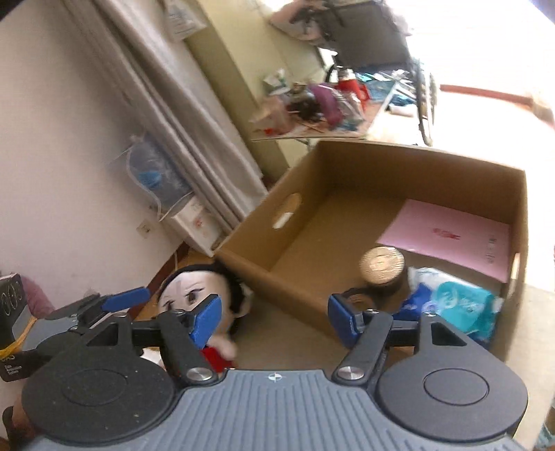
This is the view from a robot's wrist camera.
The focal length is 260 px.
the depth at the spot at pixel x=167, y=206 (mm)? roughly 1255 millimetres
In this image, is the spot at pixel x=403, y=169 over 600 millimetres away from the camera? no
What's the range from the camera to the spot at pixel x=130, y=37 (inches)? roughly 26.6 inches
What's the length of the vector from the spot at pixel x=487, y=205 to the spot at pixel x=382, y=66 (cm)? roughly 125.8 centimetres
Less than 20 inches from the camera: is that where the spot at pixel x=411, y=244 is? yes
